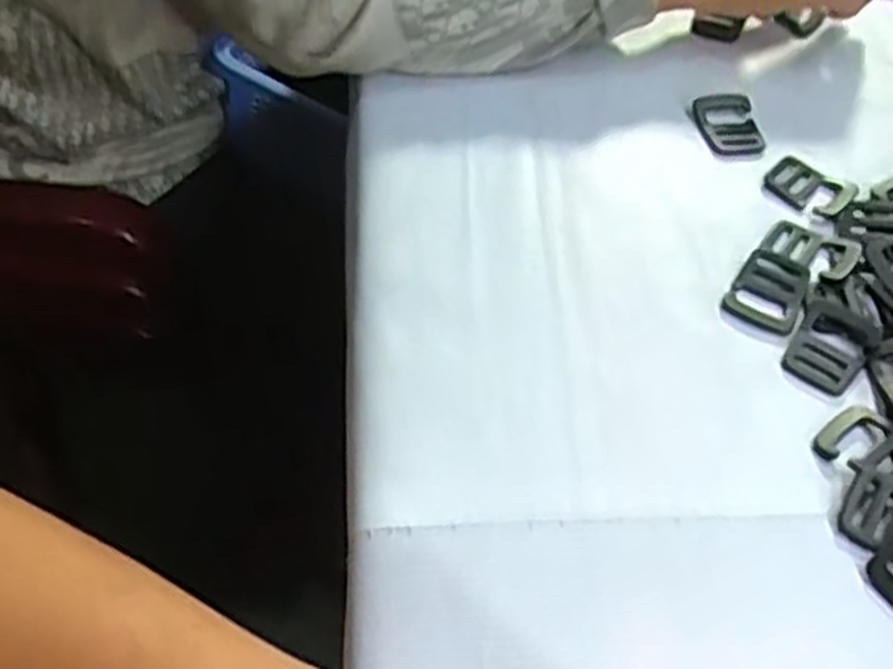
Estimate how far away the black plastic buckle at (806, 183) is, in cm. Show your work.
Edge pixels: (768, 171), (845, 207)
Actual size ≈ 4.4 cm
Size in the image = √((845 − 768)² + (207 − 171)²) = 85 px
Focal length ≈ 900 px
Distance = focal length × actual size ÷ size in the image = 900 × 4.4 ÷ 85 = 46.6 cm
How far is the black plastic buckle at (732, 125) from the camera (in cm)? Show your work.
Edge pixels: (693, 100), (763, 151)
Actual size ≈ 4.7 cm
Size in the image = √((763 − 693)² + (151 − 100)²) = 87 px
Distance = focal length × actual size ÷ size in the image = 900 × 4.7 ÷ 87 = 48.6 cm
